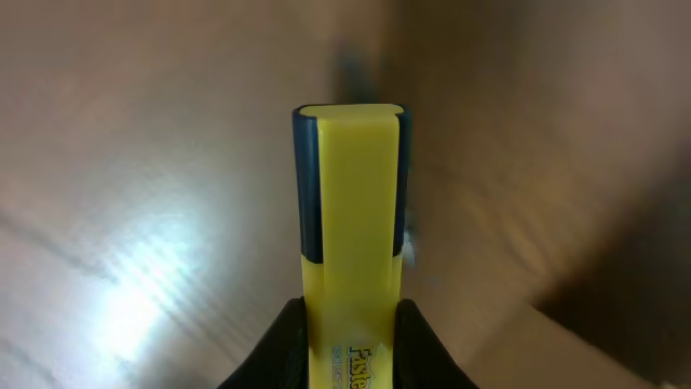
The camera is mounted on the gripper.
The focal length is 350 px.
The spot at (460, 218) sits 239 mm from the camera.
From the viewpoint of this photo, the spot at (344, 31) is 205 mm away.
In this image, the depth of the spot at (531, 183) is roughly 246 mm.
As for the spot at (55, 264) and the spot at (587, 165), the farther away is the spot at (587, 165).
